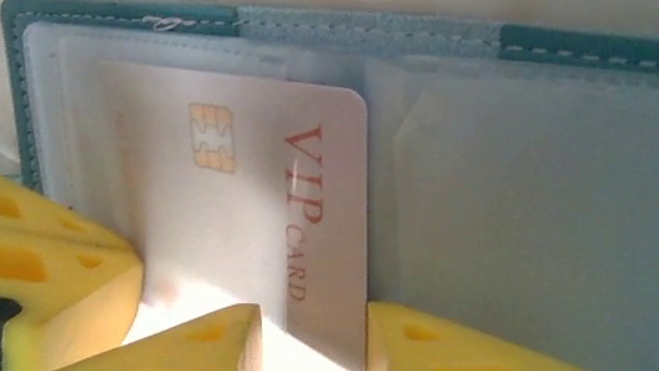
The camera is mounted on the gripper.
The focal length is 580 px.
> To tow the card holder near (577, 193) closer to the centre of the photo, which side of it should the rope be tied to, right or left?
Left
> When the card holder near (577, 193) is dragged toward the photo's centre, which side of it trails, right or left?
Right
